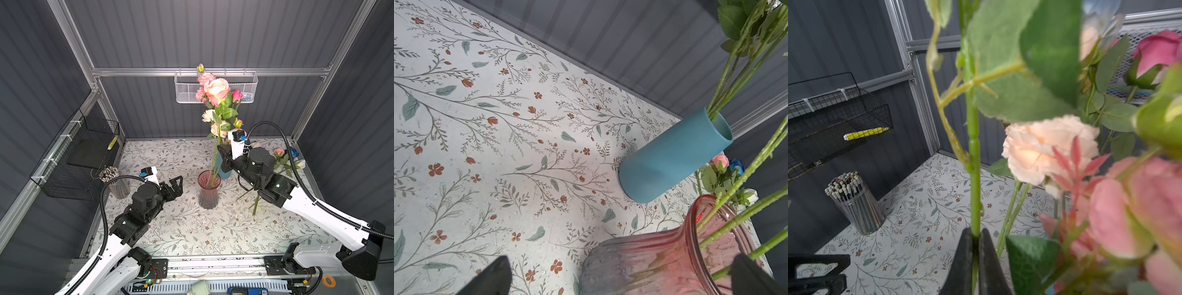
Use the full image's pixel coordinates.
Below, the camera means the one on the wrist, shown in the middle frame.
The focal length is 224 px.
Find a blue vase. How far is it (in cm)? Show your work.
Pixel: (674, 153)
Edges: (623, 190), (725, 120)
Span in pixels = √((725 − 623)² + (190 − 120)²) = 124 px
Actual span ≈ 22.4 cm
Depth = focal length × actual span / span in pixels = 224 × 22.4 / 124 = 40.5 cm
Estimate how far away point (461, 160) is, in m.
0.31
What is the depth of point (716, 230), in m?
0.24
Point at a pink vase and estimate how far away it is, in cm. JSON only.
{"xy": [646, 281], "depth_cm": 24.3}
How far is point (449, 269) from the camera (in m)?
0.25
